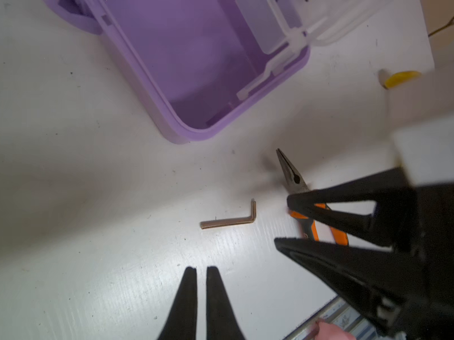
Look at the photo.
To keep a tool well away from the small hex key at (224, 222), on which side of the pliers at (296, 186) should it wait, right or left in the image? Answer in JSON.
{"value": "right"}
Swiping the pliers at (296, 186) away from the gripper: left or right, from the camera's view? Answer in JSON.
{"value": "right"}
